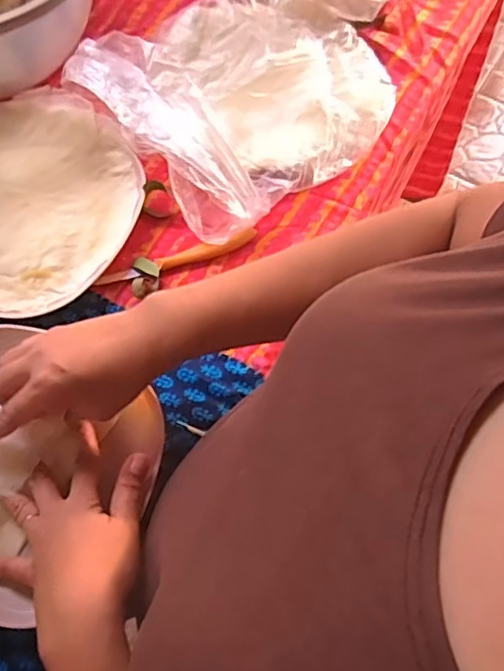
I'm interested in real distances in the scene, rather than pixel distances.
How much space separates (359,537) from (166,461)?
0.27 metres

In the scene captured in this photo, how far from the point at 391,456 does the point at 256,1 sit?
0.57 m

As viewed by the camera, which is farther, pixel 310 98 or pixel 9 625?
pixel 310 98

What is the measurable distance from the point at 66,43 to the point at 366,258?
16.13 inches

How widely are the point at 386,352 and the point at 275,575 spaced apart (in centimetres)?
9.5

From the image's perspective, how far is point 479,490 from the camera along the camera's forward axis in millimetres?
186

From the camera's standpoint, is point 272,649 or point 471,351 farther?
point 471,351

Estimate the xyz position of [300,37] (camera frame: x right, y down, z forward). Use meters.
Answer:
(0.033, -0.259, 0.585)

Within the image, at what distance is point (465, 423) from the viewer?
20.2 centimetres

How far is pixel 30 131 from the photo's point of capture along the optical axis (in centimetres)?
56.4

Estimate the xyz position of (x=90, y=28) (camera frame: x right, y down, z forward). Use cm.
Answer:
(-17.9, -32.3, 65.6)

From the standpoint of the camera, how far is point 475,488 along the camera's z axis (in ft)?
0.61

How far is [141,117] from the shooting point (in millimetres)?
505

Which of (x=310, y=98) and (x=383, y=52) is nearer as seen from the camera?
(x=310, y=98)

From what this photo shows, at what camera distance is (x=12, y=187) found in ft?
1.77

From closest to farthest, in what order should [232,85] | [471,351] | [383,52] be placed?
[471,351] → [232,85] → [383,52]

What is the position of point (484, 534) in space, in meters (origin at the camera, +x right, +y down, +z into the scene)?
(0.064, 0.058, 0.176)

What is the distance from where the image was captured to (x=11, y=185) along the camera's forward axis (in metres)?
0.54

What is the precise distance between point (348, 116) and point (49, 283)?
1.002 feet

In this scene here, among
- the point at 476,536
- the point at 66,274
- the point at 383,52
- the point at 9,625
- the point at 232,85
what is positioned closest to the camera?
the point at 476,536

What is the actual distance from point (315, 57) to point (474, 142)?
1.36m

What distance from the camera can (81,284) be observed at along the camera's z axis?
50.3cm

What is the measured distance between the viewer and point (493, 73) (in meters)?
1.90
